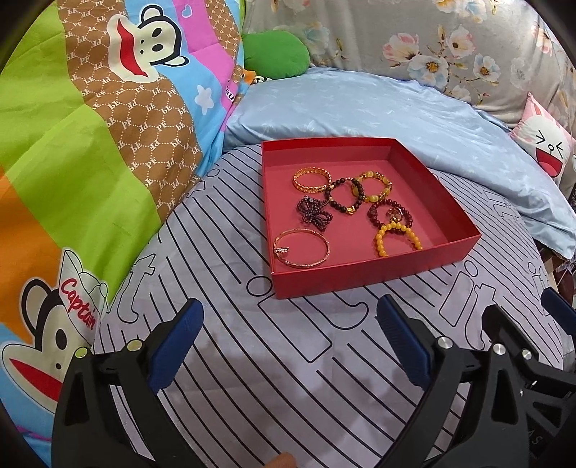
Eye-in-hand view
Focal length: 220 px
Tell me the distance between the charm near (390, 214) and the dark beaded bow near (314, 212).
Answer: The vector from the charm near (390, 214) to the dark beaded bow near (314, 212) has a length of 4.1 in.
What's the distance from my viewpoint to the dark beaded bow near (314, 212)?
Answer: The dark beaded bow near (314, 212) appears at a camera distance of 10.6 in.
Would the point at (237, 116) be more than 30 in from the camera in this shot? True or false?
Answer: False
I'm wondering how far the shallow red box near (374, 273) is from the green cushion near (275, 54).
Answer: A straight line from the green cushion near (275, 54) to the shallow red box near (374, 273) would be 38.0 in long.
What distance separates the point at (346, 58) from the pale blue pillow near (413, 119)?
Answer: Taking depth into account, the point at (346, 58) and the pale blue pillow near (413, 119) are 25.6 in apart.
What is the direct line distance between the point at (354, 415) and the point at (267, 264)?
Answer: The point at (354, 415) and the point at (267, 264) sit about 6.9 in from each other.
